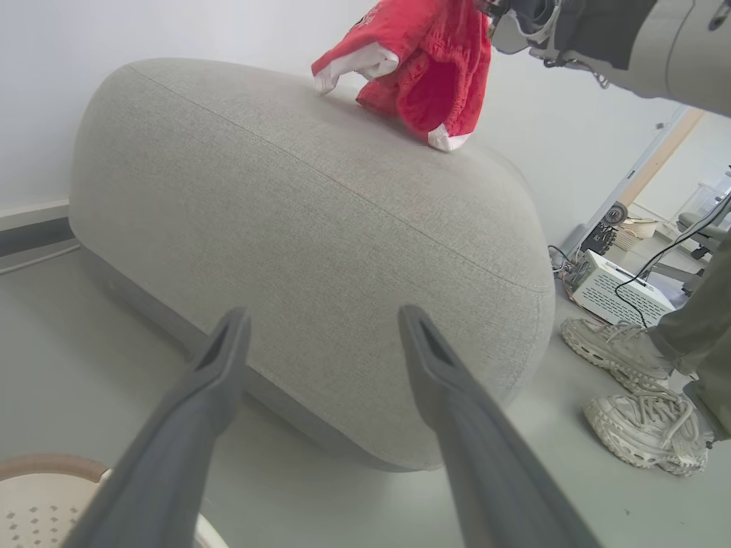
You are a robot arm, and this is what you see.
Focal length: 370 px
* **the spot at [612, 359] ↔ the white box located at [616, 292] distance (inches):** 15.7
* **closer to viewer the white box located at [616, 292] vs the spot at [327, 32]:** spot at [327, 32]
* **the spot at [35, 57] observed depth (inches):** 16.6
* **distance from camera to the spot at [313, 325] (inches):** 12.7
